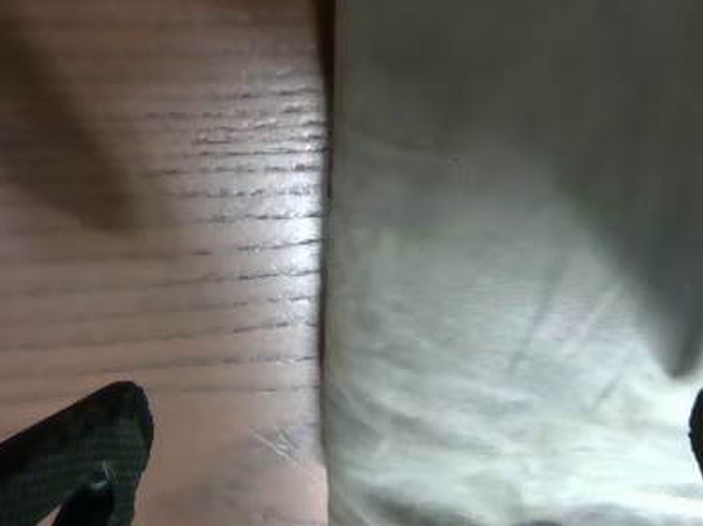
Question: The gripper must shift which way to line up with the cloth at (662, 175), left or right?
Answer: Right

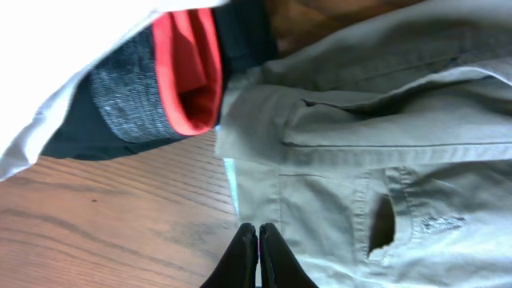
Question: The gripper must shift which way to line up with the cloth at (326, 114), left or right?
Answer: Right

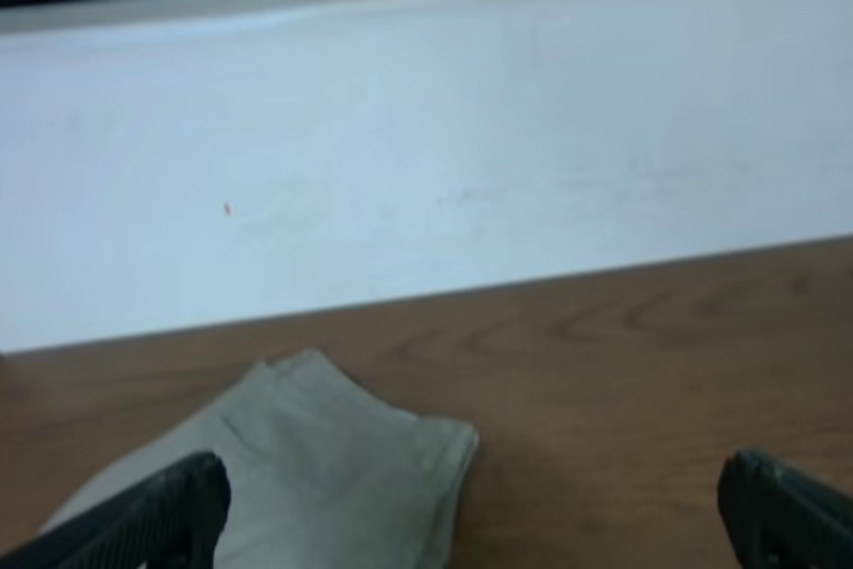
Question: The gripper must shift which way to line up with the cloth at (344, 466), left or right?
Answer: Left

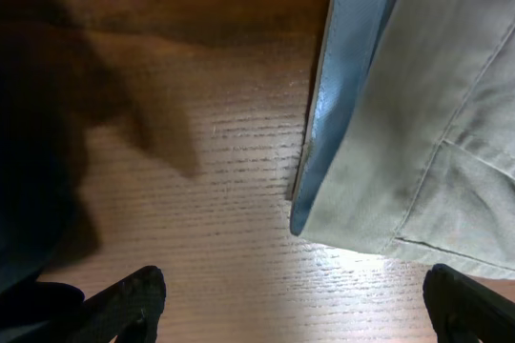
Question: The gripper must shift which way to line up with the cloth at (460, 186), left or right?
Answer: Right

